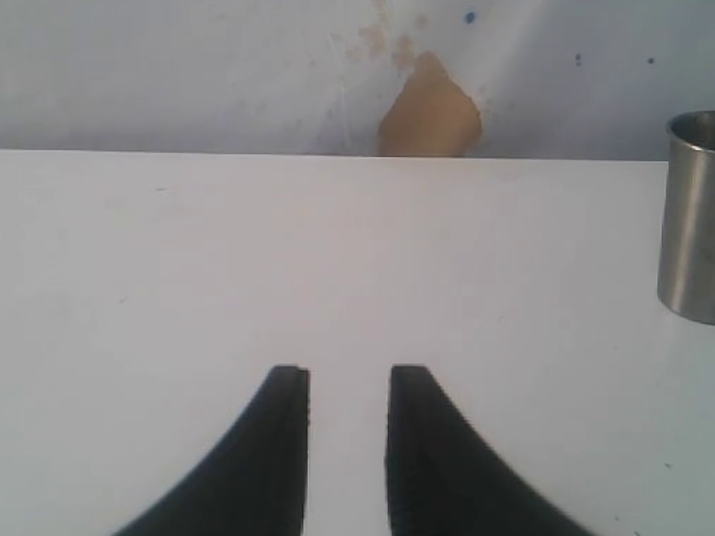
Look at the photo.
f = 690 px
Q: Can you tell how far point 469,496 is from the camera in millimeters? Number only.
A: 79
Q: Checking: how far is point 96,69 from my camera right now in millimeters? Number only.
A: 717
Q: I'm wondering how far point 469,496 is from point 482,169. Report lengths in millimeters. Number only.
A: 631
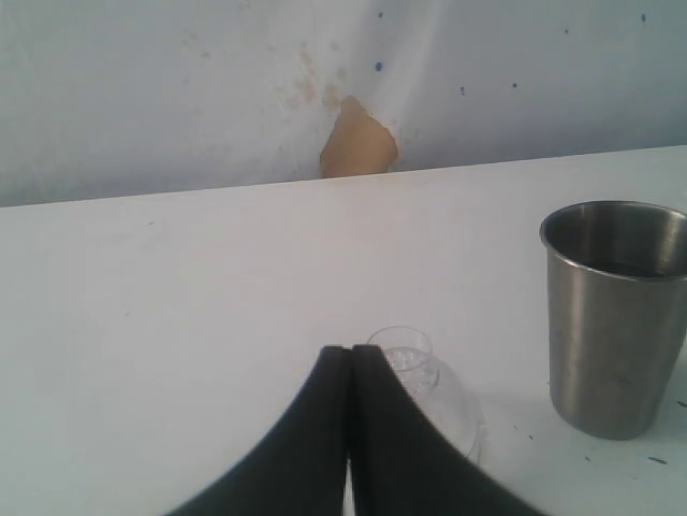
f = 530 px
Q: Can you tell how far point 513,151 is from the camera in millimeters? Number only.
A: 750
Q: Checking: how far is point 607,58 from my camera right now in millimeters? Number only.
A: 685
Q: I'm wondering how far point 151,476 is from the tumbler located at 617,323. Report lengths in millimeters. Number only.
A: 287
